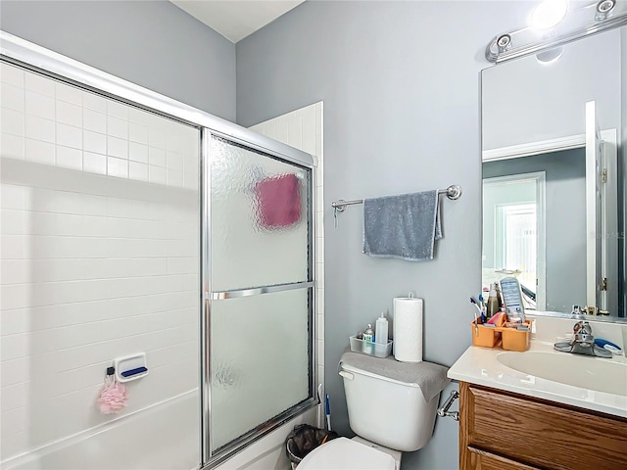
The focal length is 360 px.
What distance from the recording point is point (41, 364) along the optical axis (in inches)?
61.4

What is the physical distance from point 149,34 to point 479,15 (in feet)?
5.44

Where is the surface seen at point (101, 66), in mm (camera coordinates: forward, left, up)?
(1771, 1036, 825)

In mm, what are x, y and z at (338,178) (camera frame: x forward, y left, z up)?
(1916, -132, 298)

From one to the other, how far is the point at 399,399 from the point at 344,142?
48.6 inches

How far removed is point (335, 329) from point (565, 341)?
101cm

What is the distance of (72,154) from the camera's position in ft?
5.52

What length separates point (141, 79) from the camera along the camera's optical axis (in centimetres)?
194

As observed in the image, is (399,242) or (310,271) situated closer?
(399,242)

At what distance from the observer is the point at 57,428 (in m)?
1.59

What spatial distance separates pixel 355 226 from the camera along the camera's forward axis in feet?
6.05

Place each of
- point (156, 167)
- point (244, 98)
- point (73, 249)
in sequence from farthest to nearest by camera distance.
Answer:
1. point (244, 98)
2. point (156, 167)
3. point (73, 249)

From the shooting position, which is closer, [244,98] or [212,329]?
[212,329]

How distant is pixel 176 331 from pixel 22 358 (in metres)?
0.71

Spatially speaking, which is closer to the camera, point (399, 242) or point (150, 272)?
point (399, 242)

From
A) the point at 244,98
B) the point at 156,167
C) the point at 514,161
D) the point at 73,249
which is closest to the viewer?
the point at 514,161

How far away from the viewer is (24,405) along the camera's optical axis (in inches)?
59.2

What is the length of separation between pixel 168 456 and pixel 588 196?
2189 millimetres

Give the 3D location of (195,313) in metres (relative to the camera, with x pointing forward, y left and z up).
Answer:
(2.20, 0.71, -0.48)

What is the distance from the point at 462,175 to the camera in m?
1.51

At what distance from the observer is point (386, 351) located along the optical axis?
1.61m

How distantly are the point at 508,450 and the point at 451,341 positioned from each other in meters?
0.55

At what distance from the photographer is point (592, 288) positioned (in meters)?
1.25
